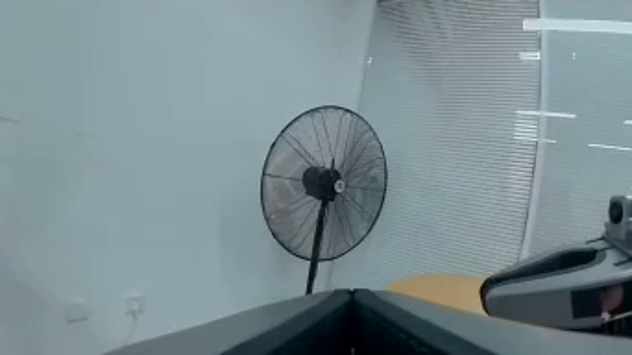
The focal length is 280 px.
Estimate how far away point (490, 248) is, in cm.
139.0
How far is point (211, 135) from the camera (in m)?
1.323
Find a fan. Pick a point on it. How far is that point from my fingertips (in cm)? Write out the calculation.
Where the fingertips would meet: at (372, 287), depth ≈ 11.0 cm
Fan: at (324, 178), depth ≈ 145.1 cm
Forward = object depth − fingertip depth = 145.1 − 11.0 = 134.1 cm
Right of the fingertips ≈ -16.1 cm
Down from the fingertips ≈ 4.9 cm
Total distance = √(forward² + right² + down²) = √(134.1² + (-16.1)² + 4.9²) = 135.2 cm
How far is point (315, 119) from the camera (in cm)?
143.5
